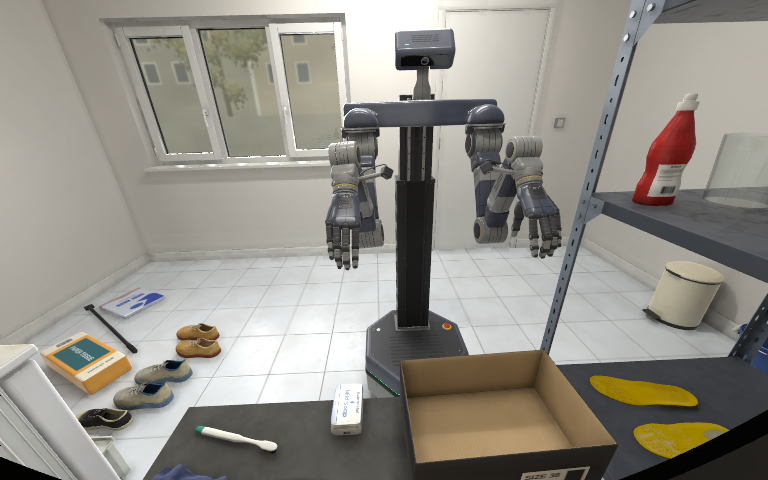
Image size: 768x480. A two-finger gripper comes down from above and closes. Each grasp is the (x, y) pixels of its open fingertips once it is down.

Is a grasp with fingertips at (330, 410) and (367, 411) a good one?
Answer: Yes

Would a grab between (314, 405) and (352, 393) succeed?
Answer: No

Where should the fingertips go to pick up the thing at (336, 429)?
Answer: [[330, 412], [367, 409]]

